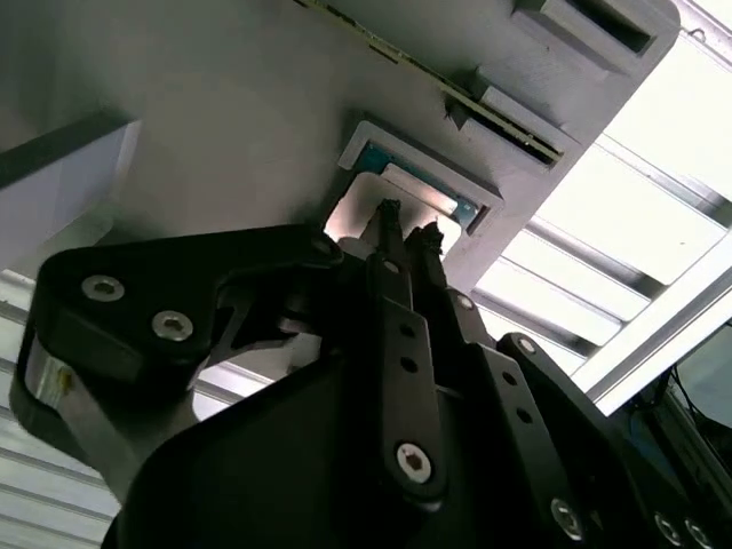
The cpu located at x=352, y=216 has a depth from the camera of 161 millimetres.
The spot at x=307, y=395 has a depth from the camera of 76 millimetres.
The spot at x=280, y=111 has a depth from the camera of 156 millimetres.
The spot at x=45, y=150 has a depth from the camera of 125 millimetres.
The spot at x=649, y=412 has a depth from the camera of 932 millimetres.
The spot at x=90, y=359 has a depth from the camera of 68 millimetres.
